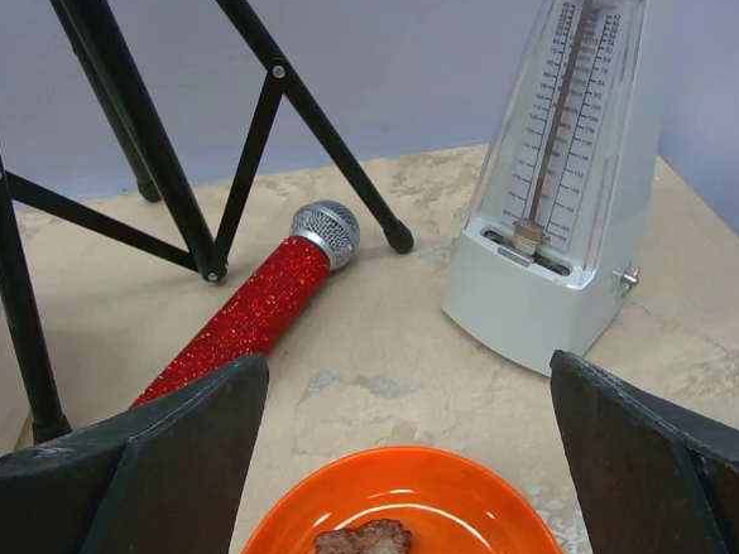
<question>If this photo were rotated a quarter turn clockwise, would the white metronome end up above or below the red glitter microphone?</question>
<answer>below</answer>
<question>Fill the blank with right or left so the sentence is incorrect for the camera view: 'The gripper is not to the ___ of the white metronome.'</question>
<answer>left</answer>
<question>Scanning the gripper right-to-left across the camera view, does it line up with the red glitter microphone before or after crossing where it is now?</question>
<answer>after</answer>
